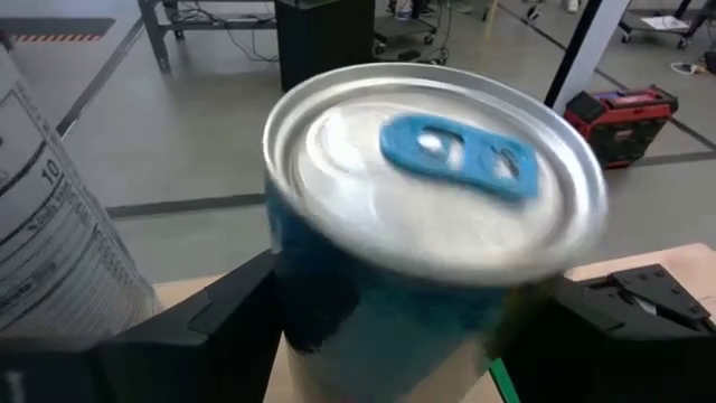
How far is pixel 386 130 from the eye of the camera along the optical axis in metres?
0.071

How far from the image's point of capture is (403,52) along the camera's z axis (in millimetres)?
2871

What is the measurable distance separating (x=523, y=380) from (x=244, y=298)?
64 mm

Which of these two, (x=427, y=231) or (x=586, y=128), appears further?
(x=586, y=128)

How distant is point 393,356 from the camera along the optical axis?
0.070m

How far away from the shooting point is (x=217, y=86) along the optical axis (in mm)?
2430

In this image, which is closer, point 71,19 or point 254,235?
point 254,235

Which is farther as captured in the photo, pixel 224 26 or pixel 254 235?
pixel 224 26

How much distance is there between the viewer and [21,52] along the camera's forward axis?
2638mm

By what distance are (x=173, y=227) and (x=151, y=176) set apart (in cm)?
39.9

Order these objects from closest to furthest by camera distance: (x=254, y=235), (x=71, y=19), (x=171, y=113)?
(x=254, y=235) → (x=171, y=113) → (x=71, y=19)

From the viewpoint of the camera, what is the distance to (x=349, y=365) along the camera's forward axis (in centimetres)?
7.6

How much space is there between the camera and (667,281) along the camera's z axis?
0.363 m

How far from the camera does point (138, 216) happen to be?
1578 millimetres

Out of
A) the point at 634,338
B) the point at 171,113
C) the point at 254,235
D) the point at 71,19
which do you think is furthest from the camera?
the point at 71,19

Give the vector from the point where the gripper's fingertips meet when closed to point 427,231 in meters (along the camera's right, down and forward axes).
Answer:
(0.002, -0.013, -0.049)

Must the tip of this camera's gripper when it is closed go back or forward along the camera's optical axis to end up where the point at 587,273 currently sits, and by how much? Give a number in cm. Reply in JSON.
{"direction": "forward", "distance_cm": 26.9}

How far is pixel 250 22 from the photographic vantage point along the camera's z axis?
2498 millimetres

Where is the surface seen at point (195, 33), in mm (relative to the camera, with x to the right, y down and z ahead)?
(-1341, -1410, 3032)

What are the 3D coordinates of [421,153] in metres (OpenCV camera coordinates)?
(0.013, -0.009, 0.068)

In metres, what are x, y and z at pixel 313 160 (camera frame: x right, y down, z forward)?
(-0.008, -0.007, 0.068)

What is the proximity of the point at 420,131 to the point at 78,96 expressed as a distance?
2.868 metres

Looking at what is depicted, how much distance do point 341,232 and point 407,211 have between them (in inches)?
0.48

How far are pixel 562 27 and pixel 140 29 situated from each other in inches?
153.64

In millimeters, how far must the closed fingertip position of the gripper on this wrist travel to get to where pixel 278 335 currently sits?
38

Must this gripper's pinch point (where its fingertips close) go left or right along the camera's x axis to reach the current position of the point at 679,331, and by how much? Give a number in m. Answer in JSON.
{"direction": "right", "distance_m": 0.040}

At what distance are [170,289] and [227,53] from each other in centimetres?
298.8
